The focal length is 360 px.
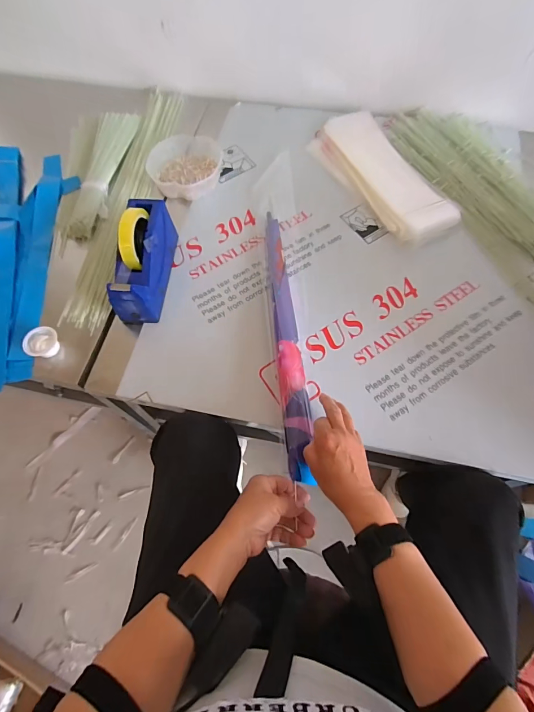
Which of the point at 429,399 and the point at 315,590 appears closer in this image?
the point at 315,590

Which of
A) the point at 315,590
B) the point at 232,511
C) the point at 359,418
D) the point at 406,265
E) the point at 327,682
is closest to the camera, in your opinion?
the point at 327,682

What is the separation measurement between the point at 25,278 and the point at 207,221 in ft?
1.198

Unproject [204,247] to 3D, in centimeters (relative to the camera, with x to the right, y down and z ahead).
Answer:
(-12.4, -21.2, 71.1)

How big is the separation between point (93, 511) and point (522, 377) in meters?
0.992

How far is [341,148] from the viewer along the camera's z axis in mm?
815

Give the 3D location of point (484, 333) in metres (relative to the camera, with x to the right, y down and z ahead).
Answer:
(0.368, -0.038, 0.613)

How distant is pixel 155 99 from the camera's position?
2.929 feet

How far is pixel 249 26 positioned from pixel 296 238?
0.528 m

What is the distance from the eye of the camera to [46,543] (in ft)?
2.955

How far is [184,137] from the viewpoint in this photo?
2.625 ft

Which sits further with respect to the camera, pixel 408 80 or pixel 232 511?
pixel 408 80

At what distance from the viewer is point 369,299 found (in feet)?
2.129

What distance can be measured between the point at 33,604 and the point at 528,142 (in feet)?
5.011

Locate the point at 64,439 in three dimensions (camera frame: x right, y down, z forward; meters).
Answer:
(-0.554, 0.230, 0.993)

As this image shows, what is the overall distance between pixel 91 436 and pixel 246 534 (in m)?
0.749

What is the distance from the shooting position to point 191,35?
81.8 centimetres

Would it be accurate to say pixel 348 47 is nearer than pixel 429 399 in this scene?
No

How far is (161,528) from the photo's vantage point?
470 millimetres

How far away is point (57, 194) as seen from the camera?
767 mm

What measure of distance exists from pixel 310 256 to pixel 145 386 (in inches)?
15.16

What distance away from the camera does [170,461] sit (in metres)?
0.499

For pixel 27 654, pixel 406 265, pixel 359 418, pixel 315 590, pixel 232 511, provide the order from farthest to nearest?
pixel 27 654 > pixel 406 265 > pixel 359 418 > pixel 315 590 > pixel 232 511
